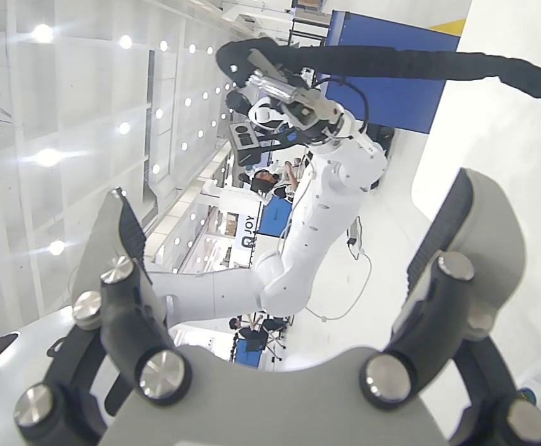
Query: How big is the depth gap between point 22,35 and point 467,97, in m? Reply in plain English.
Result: 2.24 m.
